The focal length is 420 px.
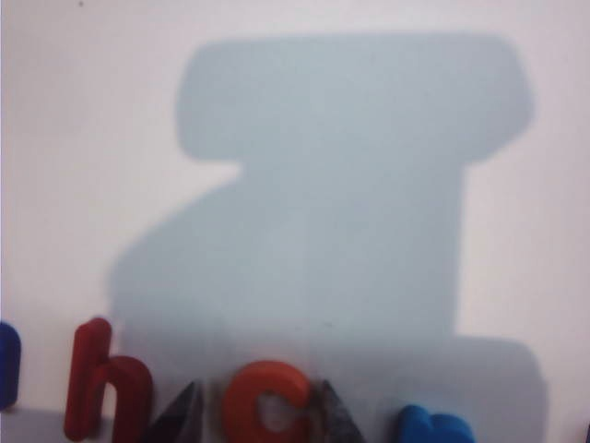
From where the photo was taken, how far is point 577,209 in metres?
0.091

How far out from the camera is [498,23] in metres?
0.091

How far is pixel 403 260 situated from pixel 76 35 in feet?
0.321

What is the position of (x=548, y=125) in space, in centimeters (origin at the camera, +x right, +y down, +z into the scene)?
(5.3, -2.1, 9.1)

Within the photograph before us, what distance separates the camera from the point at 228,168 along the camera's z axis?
10.2 cm

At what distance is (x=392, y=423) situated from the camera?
3.96 inches

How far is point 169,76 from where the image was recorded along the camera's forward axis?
103 millimetres

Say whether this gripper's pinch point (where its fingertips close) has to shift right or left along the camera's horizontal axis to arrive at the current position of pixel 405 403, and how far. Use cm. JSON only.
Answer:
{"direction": "right", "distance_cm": 3.4}

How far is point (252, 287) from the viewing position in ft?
0.339

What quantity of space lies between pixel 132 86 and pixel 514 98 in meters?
0.089

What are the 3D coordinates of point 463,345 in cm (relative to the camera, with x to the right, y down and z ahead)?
(3.7, 2.9, 9.7)

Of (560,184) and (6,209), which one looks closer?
(560,184)

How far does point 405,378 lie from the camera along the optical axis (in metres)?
0.099

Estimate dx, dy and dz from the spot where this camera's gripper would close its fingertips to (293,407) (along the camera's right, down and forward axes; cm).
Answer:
(0.7, 0.9, 0.8)

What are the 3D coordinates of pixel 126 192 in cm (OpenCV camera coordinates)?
(-4.4, -0.7, 10.6)

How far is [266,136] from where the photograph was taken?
0.100m

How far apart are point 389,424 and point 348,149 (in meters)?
0.066

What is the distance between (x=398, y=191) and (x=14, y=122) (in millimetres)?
100

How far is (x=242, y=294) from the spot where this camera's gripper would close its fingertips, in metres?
0.021

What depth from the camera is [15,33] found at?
0.108m

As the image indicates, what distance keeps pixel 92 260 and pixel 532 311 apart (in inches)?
4.22

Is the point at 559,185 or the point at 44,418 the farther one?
the point at 44,418

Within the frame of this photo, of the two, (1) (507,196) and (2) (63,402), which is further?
(2) (63,402)
